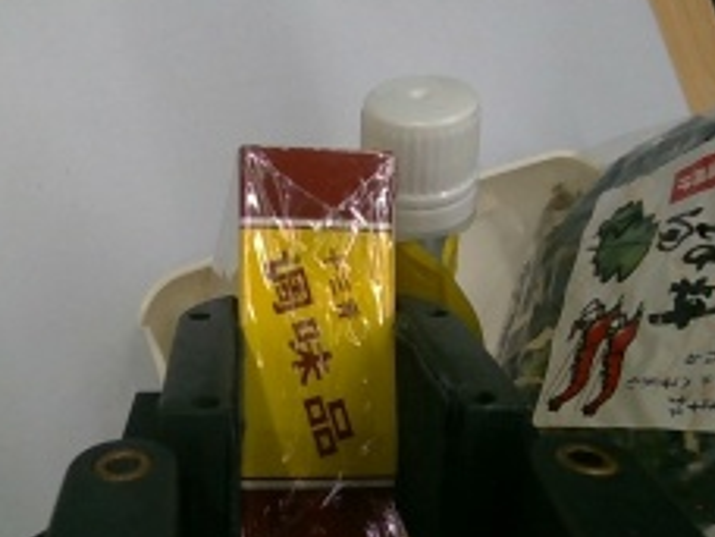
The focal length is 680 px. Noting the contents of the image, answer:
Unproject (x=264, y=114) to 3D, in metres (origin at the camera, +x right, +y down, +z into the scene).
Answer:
(-0.045, -0.074, 0.330)

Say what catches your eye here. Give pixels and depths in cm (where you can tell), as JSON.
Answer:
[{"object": "yellow box", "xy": [315, 353], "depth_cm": 10.0}, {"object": "white-capped pouch", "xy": [421, 149]}]

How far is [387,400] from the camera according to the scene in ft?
0.335

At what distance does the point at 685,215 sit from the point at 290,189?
0.183 meters

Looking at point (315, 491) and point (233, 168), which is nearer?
point (315, 491)

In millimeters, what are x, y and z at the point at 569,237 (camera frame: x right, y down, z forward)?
(84, -12, 295)

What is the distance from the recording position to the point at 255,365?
9.9cm

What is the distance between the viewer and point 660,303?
0.769ft

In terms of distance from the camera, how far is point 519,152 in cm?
38.5

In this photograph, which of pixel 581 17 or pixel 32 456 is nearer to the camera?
pixel 32 456

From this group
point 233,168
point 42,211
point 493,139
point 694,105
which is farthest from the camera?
point 694,105

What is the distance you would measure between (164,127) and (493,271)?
0.580 feet

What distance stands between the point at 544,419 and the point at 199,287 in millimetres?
135

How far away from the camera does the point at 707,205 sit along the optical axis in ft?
0.784

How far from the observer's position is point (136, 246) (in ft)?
0.963

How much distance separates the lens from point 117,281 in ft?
0.942

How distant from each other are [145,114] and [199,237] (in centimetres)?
6.2

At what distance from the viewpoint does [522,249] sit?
36.1 centimetres
